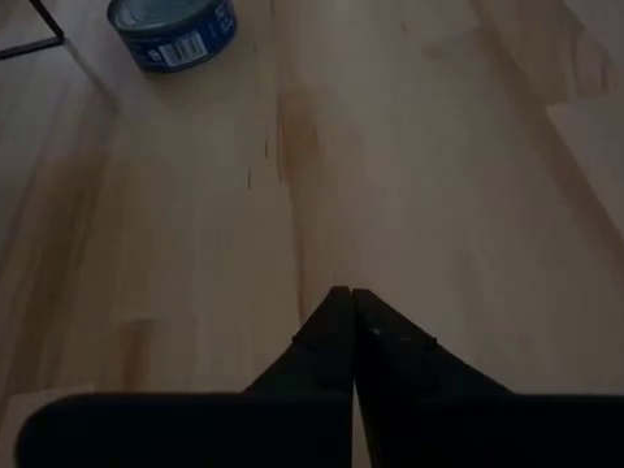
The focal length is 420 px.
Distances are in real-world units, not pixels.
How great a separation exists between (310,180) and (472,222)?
0.274 ft

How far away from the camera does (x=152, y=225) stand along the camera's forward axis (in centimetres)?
22.5

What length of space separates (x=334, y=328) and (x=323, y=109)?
7.52 inches

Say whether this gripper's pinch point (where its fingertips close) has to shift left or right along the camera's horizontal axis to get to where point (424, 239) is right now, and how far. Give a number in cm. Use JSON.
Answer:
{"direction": "right", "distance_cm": 3.9}

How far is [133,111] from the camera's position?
0.931ft

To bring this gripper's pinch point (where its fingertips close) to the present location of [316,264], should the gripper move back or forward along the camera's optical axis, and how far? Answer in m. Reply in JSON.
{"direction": "forward", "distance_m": 0.084}

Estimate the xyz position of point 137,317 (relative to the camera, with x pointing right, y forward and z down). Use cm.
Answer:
(-8.1, 19.6, 3.9)

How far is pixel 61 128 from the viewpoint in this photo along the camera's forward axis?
0.949ft

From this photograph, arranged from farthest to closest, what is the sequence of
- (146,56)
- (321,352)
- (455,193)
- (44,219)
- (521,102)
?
(146,56) > (44,219) > (521,102) > (455,193) > (321,352)

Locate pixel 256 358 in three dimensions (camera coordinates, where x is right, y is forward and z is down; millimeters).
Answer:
(-23, 175, 52)

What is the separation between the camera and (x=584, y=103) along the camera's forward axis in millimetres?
213

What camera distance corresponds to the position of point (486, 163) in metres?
0.205

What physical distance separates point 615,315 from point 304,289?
12.3cm

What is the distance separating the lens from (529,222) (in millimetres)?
183

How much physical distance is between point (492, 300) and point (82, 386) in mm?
178

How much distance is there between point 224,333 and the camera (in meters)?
0.184

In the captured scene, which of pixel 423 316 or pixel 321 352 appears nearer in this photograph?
pixel 321 352

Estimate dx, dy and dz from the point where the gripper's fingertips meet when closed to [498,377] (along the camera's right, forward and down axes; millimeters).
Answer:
(57, 43, 33)

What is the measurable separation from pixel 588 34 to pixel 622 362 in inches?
7.57

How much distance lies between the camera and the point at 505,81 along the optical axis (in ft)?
0.763

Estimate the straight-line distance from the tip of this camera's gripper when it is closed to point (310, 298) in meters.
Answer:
0.077

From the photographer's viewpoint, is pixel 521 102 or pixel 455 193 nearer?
pixel 455 193

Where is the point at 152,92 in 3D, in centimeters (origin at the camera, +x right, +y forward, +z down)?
(-10.9, 29.0, -9.7)

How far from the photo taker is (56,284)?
0.216m

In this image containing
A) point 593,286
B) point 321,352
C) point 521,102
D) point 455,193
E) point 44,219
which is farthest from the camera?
point 44,219

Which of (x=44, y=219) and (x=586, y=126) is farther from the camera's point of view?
(x=44, y=219)

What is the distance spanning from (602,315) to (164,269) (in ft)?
0.627
